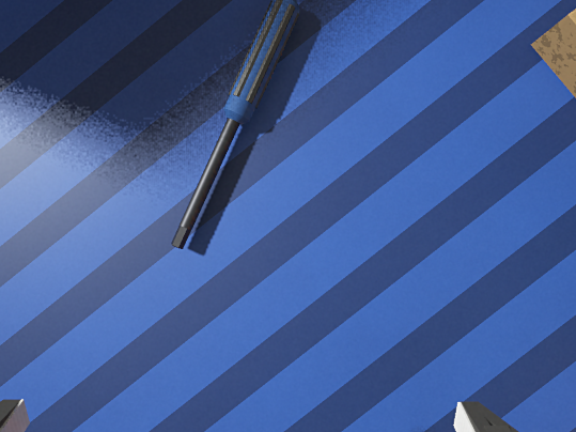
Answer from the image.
Estimate the real-world distance between the screwdriver located at 244,97 and the point at 20,90. Report lengths in cm. Format: JSON Answer: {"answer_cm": 11.5}
Can you tell how far the point at 20,90 is from the camera? Report lengths in cm. Format: JSON Answer: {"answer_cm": 22.0}
what depth is the screwdriver located at 244,97 at
Report lengths in cm. Format: JSON Answer: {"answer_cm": 20.2}
